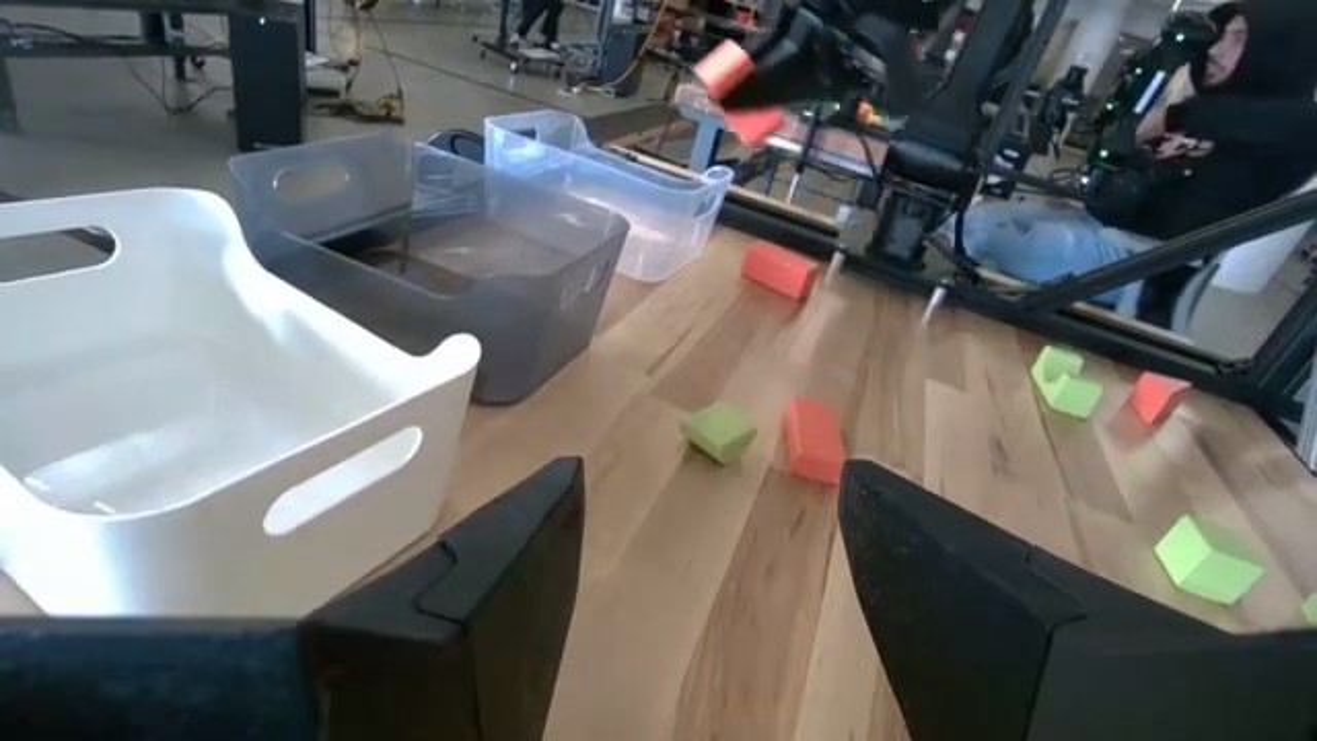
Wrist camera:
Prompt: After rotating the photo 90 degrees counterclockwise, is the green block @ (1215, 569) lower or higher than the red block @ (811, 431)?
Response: Higher.

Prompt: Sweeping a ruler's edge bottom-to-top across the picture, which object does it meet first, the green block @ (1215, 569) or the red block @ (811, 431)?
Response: The green block.

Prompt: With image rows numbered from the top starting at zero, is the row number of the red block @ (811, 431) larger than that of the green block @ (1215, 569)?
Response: No.

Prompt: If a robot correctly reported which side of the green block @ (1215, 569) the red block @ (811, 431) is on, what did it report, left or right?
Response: Left.

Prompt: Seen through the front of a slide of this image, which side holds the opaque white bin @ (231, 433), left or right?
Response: Left.

